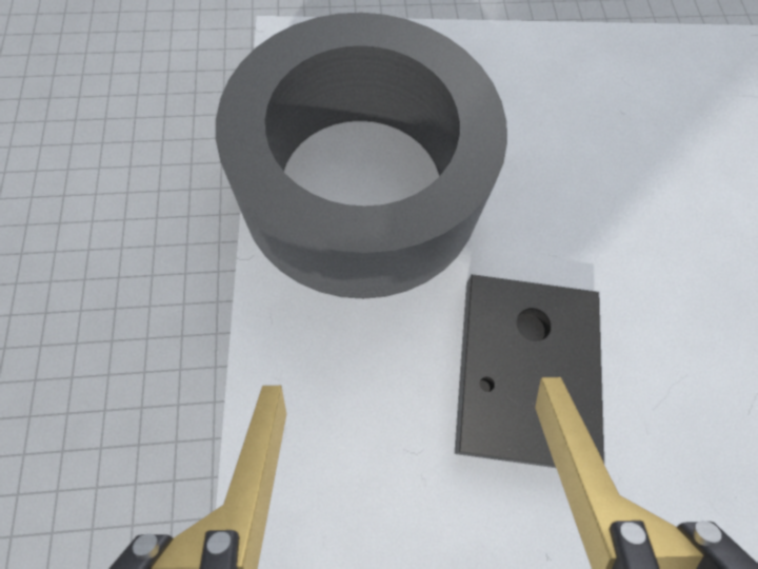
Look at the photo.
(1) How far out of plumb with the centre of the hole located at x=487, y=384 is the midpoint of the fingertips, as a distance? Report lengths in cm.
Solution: 4
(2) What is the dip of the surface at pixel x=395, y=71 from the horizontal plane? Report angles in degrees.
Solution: 90
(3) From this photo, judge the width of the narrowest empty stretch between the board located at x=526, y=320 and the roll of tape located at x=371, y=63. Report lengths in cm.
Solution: 1
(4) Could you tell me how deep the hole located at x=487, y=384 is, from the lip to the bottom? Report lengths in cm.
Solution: 1
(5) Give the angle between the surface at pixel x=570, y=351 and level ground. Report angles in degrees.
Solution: 0
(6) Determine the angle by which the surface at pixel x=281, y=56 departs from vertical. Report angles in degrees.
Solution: 90
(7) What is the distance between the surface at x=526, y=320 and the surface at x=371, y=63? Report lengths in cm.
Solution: 13
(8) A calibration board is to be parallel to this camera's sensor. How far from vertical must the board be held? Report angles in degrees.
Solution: 69
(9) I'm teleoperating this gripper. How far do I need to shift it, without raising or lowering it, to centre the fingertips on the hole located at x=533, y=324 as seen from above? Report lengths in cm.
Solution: 7
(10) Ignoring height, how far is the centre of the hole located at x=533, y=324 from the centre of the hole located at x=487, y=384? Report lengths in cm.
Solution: 3
